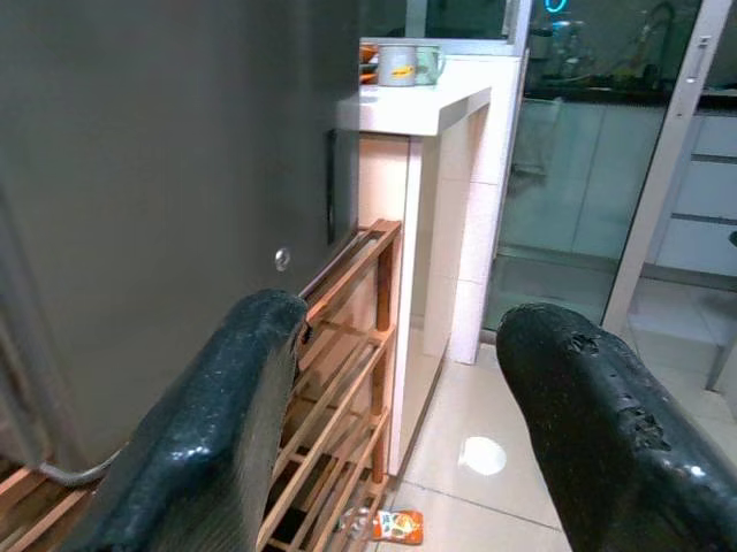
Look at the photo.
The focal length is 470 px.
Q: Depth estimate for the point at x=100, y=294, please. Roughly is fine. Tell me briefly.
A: Roughly 25 centimeters.
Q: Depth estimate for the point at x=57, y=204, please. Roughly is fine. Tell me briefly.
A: Roughly 22 centimeters.
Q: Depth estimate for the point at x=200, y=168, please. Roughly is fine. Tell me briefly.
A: Roughly 30 centimeters.
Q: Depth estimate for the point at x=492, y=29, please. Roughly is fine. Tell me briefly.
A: Roughly 107 centimeters.
